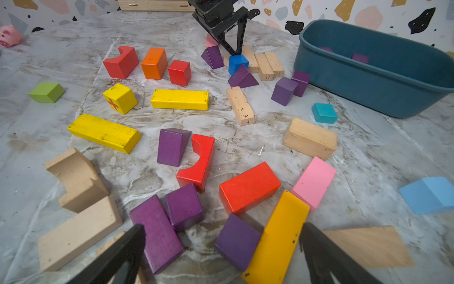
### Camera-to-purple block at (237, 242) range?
131 millimeters

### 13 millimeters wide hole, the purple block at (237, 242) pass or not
no

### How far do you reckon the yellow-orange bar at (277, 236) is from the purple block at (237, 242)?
42 millimeters

